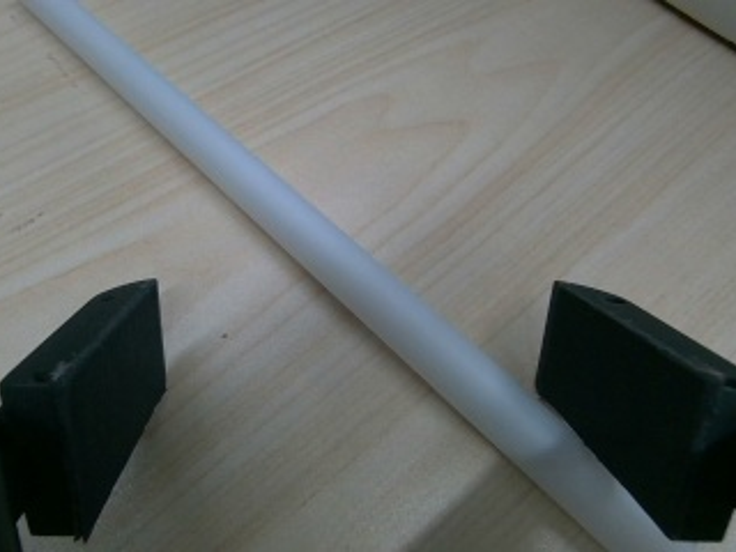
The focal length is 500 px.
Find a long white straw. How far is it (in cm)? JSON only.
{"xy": [481, 392], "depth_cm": 9.8}
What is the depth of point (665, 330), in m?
0.069
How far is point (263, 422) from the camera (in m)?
0.099
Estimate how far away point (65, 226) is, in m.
0.121
